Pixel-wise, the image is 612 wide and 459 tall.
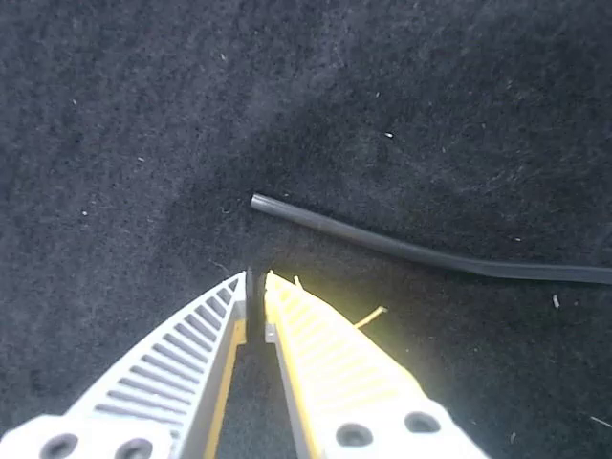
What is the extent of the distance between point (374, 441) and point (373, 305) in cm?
5.8

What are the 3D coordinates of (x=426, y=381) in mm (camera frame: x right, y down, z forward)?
(37, 45, 125)

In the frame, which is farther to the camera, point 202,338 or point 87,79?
point 87,79

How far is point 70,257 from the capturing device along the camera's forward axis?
0.409 feet

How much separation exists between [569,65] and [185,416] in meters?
0.125

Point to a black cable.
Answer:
(412,252)

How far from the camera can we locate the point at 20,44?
0.119 m

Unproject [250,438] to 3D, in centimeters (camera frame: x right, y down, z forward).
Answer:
(-1.3, 6.3, 12.8)

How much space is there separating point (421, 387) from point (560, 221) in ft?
0.198

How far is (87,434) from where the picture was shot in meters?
0.066

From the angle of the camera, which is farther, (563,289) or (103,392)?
(563,289)

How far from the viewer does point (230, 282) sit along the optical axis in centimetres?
11.7

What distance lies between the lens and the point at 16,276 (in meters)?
0.126

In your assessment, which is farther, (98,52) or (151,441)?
(98,52)

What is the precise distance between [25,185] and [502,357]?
0.469 ft

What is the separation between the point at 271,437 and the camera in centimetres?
12.8

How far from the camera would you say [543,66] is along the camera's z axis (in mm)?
116

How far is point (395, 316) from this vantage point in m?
0.124
